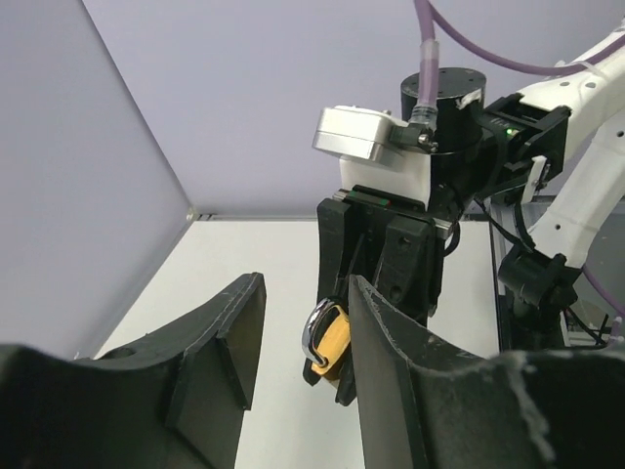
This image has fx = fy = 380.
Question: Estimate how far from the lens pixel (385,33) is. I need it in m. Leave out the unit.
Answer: 0.626

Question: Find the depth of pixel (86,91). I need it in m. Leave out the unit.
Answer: 0.728

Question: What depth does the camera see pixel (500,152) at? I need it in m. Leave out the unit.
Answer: 0.286

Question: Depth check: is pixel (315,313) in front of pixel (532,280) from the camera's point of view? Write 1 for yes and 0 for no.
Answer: 1

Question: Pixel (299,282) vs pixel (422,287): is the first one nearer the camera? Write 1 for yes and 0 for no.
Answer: 0

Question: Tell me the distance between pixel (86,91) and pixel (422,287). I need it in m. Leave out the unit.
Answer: 0.769

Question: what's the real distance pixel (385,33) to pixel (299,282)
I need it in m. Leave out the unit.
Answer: 0.464

